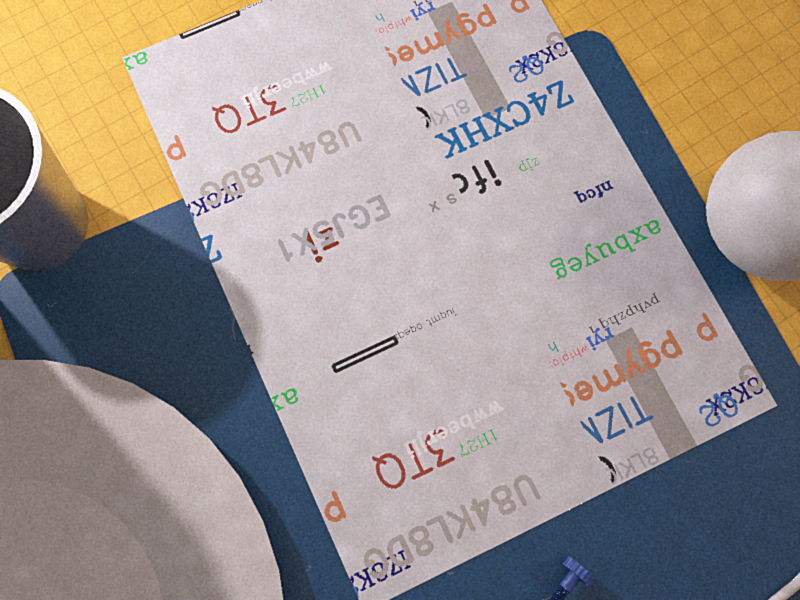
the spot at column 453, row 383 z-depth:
39.0 centimetres
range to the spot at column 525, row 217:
40.9 centimetres
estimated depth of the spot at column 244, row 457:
38.2 centimetres
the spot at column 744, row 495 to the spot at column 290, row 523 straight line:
20.5 centimetres
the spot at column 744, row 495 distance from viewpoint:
37.8 centimetres
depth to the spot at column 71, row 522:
37.1 centimetres
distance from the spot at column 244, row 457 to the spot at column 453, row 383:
10.2 centimetres
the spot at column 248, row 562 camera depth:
35.8 centimetres
